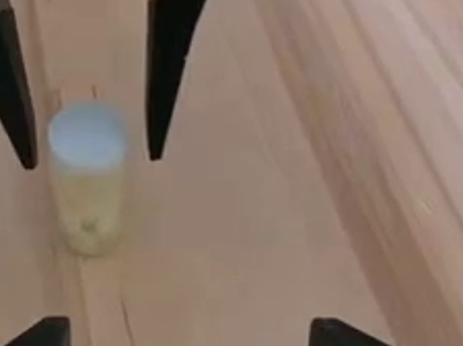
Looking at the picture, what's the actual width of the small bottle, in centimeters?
2.7
